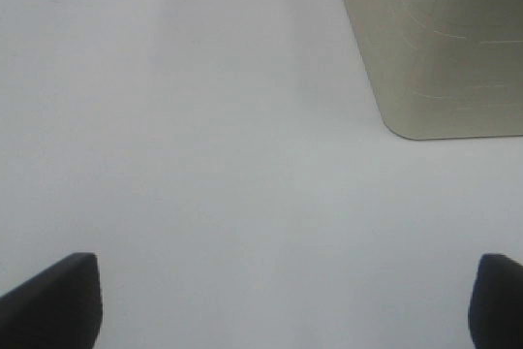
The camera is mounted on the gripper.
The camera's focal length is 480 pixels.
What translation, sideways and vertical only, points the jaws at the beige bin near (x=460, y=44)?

Right: 13.9 cm, then up: 2.4 cm

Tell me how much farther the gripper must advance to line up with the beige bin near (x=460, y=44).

27.8 cm

